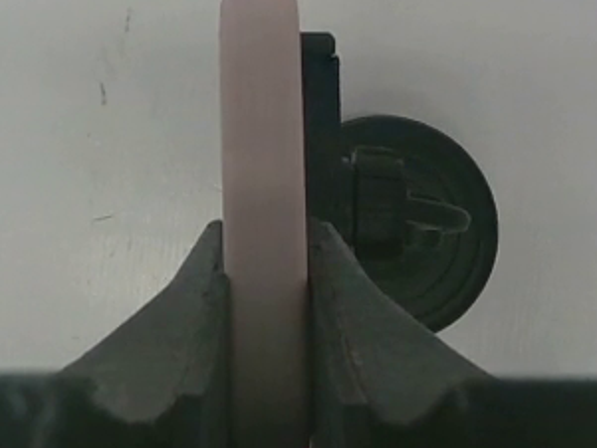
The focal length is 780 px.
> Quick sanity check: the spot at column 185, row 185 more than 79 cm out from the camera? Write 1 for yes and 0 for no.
0
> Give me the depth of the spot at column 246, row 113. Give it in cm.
11.4 cm.
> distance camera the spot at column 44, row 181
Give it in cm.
42.2 cm.
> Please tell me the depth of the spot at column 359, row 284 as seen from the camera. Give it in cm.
11.1 cm.
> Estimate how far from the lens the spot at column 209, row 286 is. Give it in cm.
11.0 cm.
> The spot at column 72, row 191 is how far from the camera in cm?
42.3 cm.
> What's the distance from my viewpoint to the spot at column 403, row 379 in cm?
7.8 cm.
